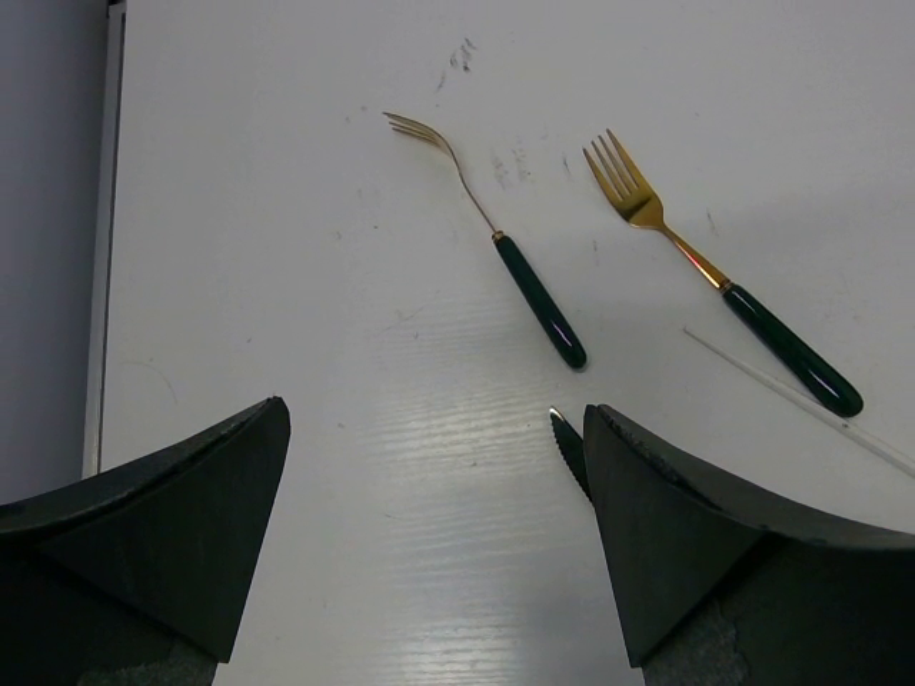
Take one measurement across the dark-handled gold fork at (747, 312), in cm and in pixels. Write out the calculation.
Actual size ≈ 18.8 cm
Endpoints: (593, 151), (846, 416)
Apparent size = sqrt((846 - 593)^2 + (416 - 151)^2) = 366 px
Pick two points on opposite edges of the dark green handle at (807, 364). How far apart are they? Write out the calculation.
Actual size ≈ 8.4 cm
Endpoints: (728, 286), (856, 413)
Apparent size = sqrt((856 - 728)^2 + (413 - 286)^2) = 180 px
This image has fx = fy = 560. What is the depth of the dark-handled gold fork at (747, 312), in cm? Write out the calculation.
Distance from the camera = focal length * actual size / apparent size = 560 * 18.8 / 366 = 28.8 cm
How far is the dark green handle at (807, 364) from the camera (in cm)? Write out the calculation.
Distance from the camera = focal length * actual size / apparent size = 560 * 8.4 / 180 = 26.1 cm
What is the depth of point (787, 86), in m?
0.315
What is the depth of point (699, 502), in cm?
8.2
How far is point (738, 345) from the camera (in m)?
0.287
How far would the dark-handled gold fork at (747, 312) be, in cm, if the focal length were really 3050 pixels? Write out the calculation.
Distance from the camera = focal length * actual size / apparent size = 3050 * 18.8 / 366 = 156.7 cm
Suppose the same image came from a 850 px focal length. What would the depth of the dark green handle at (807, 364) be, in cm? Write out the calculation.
Distance from the camera = focal length * actual size / apparent size = 850 * 8.4 / 180 = 39.7 cm
